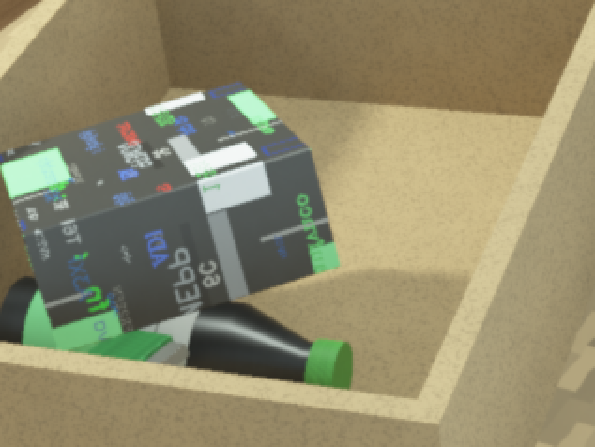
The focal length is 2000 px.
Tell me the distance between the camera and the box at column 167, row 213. 85.4 cm.
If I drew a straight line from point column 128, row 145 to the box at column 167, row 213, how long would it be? 9.9 cm.
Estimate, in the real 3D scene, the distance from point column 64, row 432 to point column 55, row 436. 0.6 cm.
